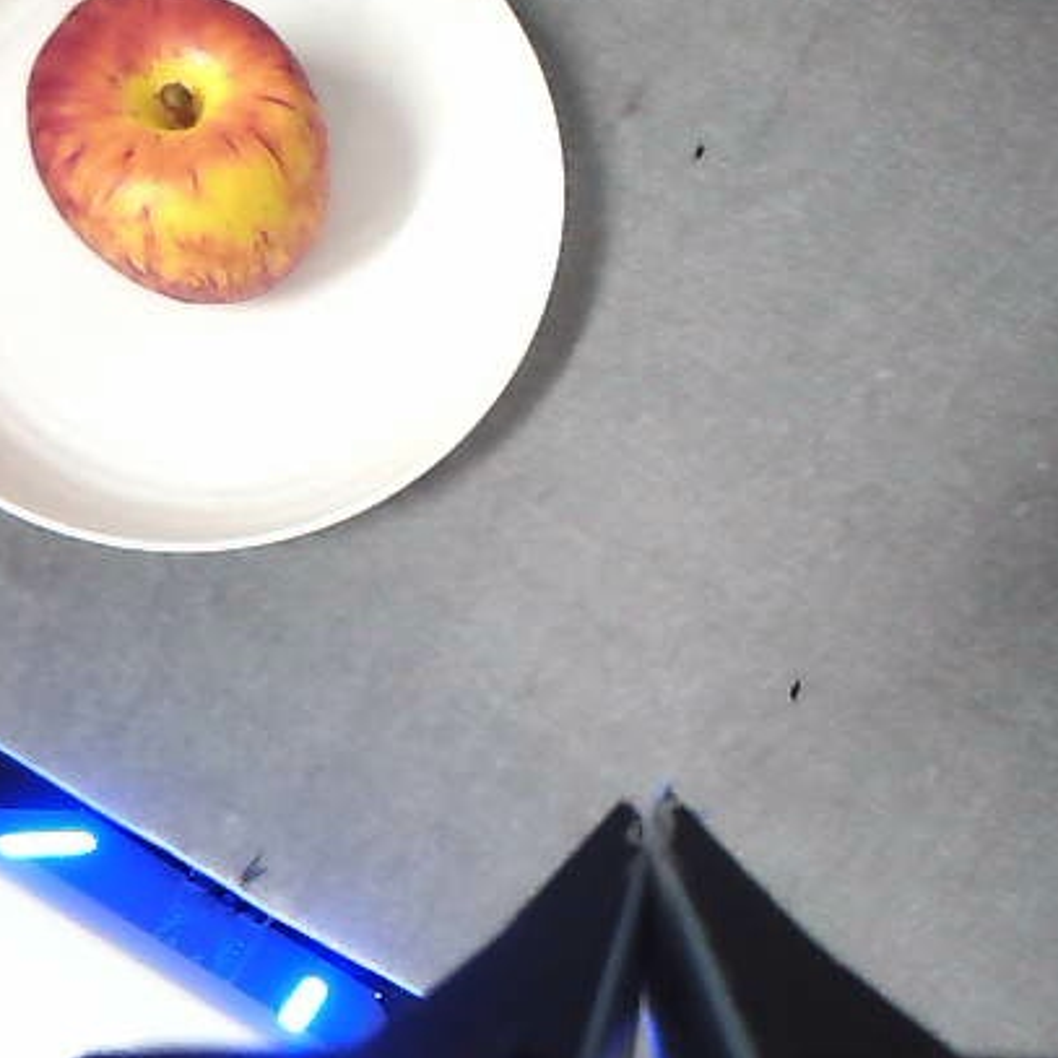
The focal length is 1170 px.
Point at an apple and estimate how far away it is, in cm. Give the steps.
Pixel: (178, 123)
Edge pixels: (83, 239), (279, 42)
Apparent span = √((279 − 83)² + (239 − 42)²) = 278 px
Real span ≈ 6.9 cm
Depth = focal length × real span / apparent span = 1170 × 6.9 / 278 = 29.0 cm
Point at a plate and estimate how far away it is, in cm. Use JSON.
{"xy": [131, 417], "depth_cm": 33.6}
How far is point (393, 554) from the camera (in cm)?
34.3
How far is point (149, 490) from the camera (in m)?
0.333
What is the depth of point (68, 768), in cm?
33.1
